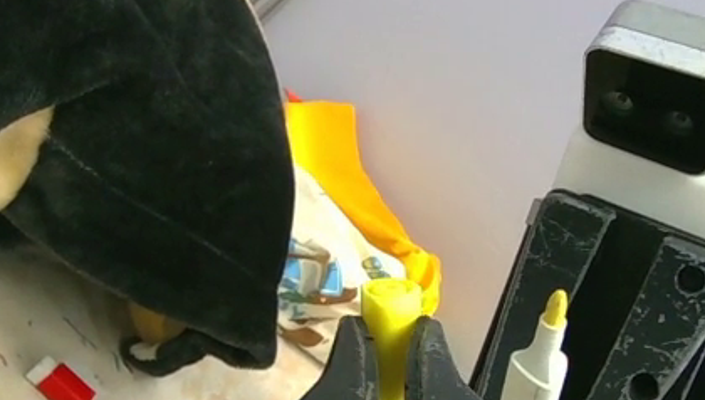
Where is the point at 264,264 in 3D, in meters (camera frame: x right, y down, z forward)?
(-0.046, 0.035, 0.389)

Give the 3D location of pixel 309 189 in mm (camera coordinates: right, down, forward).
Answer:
(-34, -8, 588)

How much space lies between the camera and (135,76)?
0.291 metres

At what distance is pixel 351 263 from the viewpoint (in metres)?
0.560

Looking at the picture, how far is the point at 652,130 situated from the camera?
211 millimetres

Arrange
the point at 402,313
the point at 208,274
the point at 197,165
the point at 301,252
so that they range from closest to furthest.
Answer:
1. the point at 402,313
2. the point at 197,165
3. the point at 208,274
4. the point at 301,252

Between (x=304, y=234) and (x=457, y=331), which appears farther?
(x=457, y=331)

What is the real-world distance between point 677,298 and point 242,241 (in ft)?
0.753

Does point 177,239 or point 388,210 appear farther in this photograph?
point 388,210

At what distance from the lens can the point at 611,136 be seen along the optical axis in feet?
0.730

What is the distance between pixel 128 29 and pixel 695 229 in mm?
218

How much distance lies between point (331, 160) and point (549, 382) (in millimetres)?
622

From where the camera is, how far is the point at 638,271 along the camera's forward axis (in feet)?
0.681

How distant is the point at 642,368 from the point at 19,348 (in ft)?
0.965

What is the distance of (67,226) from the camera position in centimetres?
30.9

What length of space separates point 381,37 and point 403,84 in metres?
0.062

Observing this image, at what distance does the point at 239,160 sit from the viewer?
0.348 meters

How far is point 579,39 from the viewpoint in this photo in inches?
29.18

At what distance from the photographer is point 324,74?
2.836 feet

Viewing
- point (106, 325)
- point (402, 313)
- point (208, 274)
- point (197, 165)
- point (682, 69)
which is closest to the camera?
point (402, 313)

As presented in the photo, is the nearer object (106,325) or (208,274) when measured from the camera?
(208,274)

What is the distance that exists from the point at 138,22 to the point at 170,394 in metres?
0.221

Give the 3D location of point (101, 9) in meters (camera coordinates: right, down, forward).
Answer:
(-0.093, -0.071, 0.280)
